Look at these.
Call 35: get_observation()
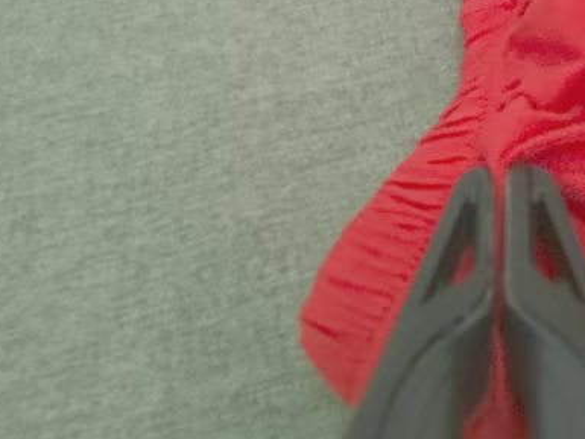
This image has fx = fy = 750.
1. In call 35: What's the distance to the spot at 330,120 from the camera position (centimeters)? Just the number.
16.6
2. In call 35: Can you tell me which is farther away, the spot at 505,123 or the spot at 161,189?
spot at 161,189
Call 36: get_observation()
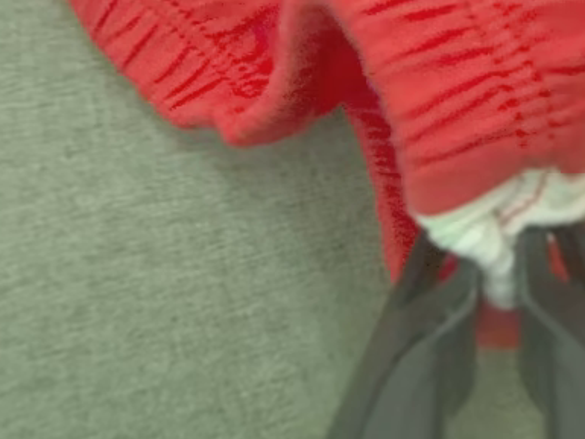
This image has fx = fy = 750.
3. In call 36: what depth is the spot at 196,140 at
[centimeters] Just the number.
16.3
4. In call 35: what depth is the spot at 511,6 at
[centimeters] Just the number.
15.9
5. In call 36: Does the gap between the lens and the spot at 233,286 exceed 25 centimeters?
no
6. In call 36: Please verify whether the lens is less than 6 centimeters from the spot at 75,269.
no
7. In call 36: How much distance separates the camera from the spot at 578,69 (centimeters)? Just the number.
9.4
